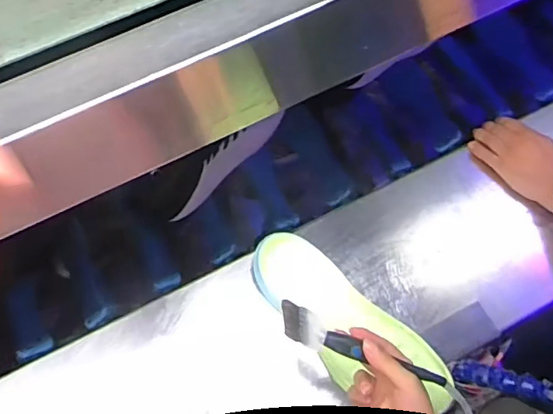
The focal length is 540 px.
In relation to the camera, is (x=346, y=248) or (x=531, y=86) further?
(x=531, y=86)

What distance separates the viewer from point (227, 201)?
90.0 centimetres

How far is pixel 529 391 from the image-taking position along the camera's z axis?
52.5cm

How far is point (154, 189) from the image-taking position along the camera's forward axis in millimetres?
801

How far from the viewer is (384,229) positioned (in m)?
0.73

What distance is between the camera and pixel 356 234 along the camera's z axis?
0.73 meters

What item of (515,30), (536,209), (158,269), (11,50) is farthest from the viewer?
(515,30)

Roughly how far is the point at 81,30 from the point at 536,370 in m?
1.26

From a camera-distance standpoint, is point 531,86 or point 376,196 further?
point 531,86

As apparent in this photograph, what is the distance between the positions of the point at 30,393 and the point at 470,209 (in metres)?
0.62

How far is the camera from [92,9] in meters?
0.35

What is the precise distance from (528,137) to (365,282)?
0.30 metres

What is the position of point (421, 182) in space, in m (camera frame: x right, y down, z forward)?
(0.204, -0.034, 0.754)

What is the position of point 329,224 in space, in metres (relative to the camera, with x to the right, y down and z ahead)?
(0.073, 0.025, 0.737)

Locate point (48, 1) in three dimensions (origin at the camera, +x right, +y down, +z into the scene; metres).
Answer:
(-0.151, -0.137, 0.355)

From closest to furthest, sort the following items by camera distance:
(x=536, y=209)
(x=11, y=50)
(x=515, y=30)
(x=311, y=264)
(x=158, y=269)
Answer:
(x=11, y=50) < (x=311, y=264) < (x=536, y=209) < (x=158, y=269) < (x=515, y=30)

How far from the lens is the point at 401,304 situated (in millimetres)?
691

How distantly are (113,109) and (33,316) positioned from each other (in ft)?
1.09

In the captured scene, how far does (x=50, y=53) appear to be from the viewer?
0.34 metres

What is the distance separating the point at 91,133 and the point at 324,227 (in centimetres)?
39.1

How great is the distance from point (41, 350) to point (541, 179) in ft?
2.34

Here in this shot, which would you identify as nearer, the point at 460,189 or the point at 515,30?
the point at 460,189

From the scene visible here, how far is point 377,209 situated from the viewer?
0.74 m
